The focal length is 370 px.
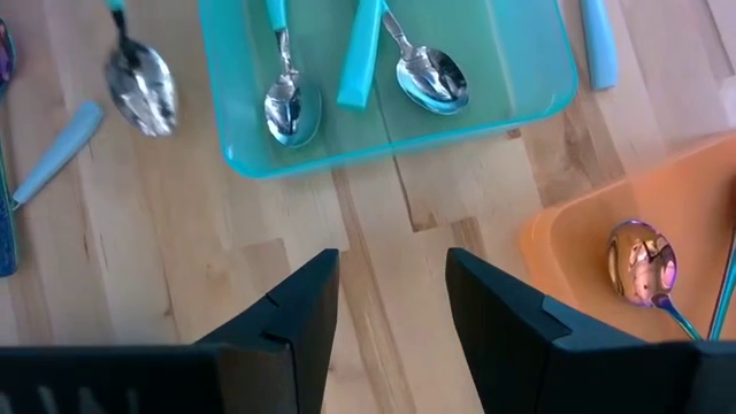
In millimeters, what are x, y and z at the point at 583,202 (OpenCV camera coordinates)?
(145, -2, 249)

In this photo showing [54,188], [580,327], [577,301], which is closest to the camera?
[580,327]

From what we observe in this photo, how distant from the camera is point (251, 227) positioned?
0.26 metres

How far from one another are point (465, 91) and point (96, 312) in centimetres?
29.6

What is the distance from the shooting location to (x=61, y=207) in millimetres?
270

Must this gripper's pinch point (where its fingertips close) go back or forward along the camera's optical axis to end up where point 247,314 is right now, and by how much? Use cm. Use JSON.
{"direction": "back", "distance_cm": 4.2}

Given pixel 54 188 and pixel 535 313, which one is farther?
pixel 54 188

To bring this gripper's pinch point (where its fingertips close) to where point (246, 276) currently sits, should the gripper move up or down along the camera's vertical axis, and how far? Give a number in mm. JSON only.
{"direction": "down", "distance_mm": 30}

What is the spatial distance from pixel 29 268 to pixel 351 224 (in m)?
0.24

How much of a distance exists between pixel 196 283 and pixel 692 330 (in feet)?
1.08

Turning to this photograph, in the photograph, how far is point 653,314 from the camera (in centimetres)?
24.3

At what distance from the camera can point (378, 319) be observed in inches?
9.98

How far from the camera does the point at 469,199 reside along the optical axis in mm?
254

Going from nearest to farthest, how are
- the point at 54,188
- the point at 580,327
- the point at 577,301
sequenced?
the point at 580,327
the point at 577,301
the point at 54,188

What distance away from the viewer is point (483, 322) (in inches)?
3.27

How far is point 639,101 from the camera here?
250mm

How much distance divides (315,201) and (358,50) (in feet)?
0.34

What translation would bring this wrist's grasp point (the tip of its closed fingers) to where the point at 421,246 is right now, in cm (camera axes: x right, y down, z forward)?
(2.7, 0.9, 14.5)

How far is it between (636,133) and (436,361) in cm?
20.3

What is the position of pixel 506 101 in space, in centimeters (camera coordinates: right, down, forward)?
(9.5, -7.1, 25.5)

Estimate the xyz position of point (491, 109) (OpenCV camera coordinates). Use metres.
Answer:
(0.085, -0.066, 0.255)

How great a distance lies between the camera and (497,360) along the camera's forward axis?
0.253 ft

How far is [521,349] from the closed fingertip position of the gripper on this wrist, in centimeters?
4.5

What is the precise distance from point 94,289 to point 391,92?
253mm

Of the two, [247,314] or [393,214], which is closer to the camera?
[247,314]

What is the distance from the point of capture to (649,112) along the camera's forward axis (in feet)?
0.82

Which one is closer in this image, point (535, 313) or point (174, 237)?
point (535, 313)
